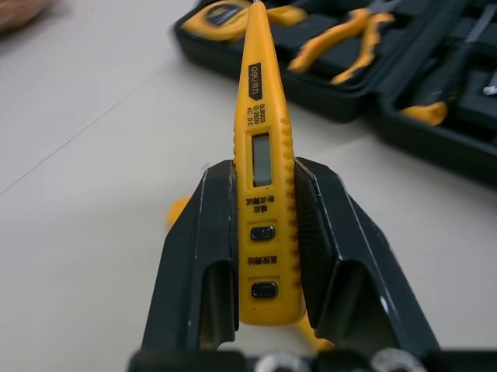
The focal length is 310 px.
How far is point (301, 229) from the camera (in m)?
0.072
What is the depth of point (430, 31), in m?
0.227
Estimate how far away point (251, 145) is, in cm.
8.7
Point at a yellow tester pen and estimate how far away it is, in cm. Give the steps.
Location: (263, 123)
Endpoints: (235, 165), (294, 163)
Size in pixels = sqrt((294 - 235)^2 + (165 - 163)^2) = 59 px
True size: about 1.6 cm
Depth = focal length * true size / size in pixels = 310 * 1.6 / 59 = 8.4 cm
